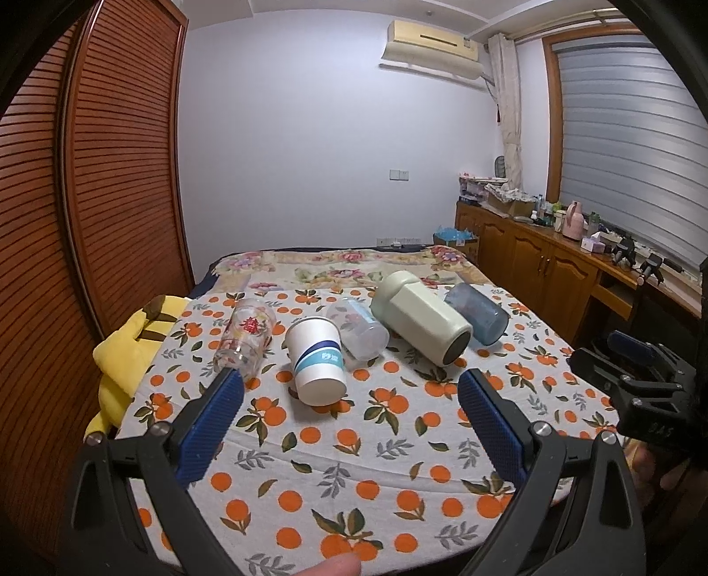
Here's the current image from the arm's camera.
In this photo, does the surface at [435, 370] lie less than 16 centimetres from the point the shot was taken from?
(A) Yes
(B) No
(B) No
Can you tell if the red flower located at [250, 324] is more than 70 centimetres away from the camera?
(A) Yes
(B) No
(B) No
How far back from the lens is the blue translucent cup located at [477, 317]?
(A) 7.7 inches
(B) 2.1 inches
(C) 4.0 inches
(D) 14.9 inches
(D) 14.9 inches
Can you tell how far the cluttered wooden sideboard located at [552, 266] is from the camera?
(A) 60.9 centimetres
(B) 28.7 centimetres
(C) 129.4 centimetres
(C) 129.4 centimetres
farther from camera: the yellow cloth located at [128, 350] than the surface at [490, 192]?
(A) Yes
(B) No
(B) No
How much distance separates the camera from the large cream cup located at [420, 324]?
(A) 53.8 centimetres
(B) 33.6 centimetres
(B) 33.6 centimetres
